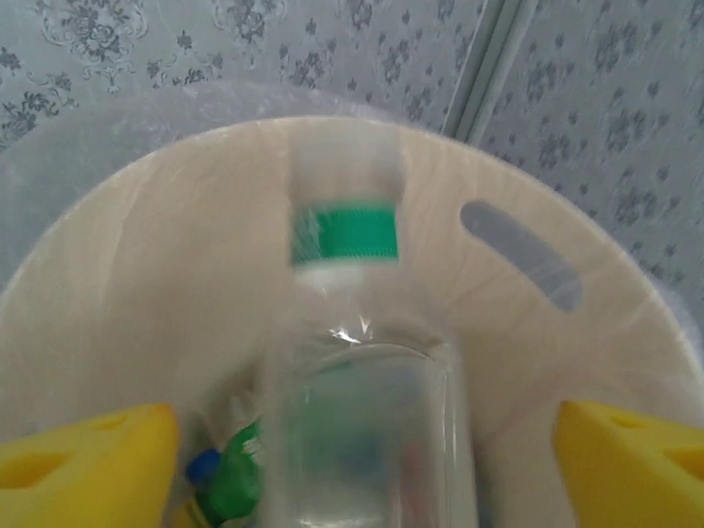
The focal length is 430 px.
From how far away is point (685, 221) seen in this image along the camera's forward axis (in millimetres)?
446

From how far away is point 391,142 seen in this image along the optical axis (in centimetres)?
24.8

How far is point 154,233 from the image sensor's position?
21.7 centimetres

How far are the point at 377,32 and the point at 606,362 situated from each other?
1.242 feet

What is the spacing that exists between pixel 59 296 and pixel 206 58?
0.268m

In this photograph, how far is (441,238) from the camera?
0.890 feet

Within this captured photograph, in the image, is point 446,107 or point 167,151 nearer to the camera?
point 167,151

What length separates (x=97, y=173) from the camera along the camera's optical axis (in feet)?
0.604

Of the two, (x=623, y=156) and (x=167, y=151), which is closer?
(x=167, y=151)

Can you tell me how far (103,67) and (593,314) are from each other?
0.364m

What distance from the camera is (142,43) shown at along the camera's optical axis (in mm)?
319

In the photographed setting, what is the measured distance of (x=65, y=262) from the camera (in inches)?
6.39

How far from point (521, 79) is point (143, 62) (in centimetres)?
43.0

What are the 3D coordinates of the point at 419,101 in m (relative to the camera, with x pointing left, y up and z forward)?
(-0.080, 0.209, 0.552)

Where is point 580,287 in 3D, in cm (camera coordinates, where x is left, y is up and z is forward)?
(-11.5, -1.2, 22.2)

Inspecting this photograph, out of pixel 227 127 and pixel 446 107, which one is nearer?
pixel 227 127

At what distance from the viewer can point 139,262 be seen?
21.1 cm

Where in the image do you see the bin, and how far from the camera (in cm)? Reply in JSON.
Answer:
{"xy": [144, 276], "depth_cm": 21.7}
